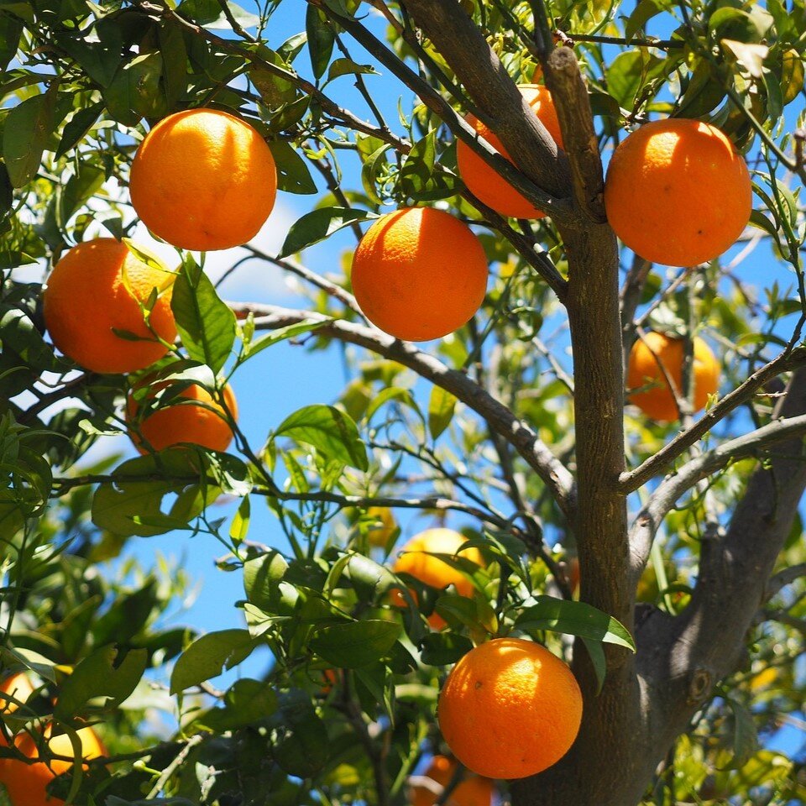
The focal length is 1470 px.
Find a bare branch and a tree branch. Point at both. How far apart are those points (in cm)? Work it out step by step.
Bare branch: at (578, 131), depth ~ 66.8 cm
Tree branch: at (442, 380), depth ~ 93.3 cm
Offset across the image ~ 12.2 cm
Depth offset = 93.3 - 66.8 = 26.5 cm
Distance = sqrt(offset across the image**2 + depth offset**2) = sqrt(12.2**2 + 26.5**2) = 29.2 cm
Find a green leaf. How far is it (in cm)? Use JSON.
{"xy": [149, 494], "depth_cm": 87.7}
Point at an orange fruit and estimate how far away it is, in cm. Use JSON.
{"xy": [678, 191], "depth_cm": 67.9}
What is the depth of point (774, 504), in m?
0.95
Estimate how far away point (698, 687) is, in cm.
90.2
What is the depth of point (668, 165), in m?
0.68
